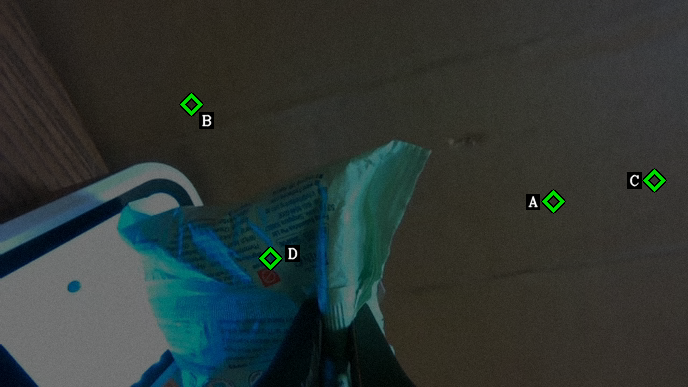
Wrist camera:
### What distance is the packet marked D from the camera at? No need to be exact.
0.10 meters

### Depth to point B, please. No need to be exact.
0.22 meters

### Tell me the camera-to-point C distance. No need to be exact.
0.20 meters

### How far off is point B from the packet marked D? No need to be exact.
0.16 meters

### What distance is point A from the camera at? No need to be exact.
0.21 meters

